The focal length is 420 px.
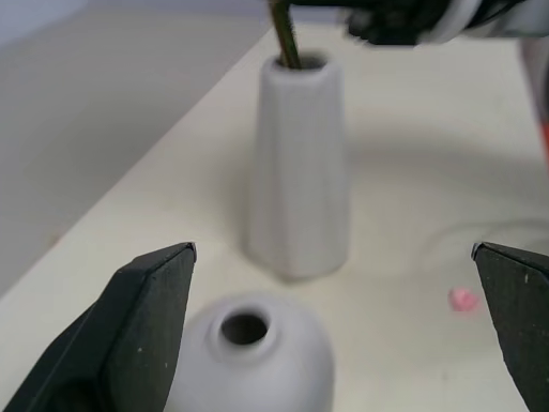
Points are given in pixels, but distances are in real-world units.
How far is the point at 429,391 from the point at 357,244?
12.0 centimetres

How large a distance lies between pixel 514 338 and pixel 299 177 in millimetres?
173

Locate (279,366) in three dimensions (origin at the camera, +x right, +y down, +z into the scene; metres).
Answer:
(0.002, 0.059, 0.152)

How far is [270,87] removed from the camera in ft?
0.749

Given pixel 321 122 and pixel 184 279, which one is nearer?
pixel 184 279

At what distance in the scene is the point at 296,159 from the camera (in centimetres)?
24.1

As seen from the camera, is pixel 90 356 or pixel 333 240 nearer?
pixel 90 356

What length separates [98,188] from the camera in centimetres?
39.2

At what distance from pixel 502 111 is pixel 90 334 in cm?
52.0

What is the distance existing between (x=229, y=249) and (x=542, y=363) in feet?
0.860

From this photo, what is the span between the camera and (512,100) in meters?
0.498

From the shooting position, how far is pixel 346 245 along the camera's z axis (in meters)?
0.290

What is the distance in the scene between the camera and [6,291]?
0.995 ft

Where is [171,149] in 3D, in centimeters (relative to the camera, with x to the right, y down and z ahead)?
(-10.4, -5.7, 43.8)

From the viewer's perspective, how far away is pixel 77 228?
351 mm

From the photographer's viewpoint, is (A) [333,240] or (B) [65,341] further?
(A) [333,240]

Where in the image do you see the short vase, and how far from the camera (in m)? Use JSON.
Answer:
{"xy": [252, 381], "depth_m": 0.148}

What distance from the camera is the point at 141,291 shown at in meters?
0.072
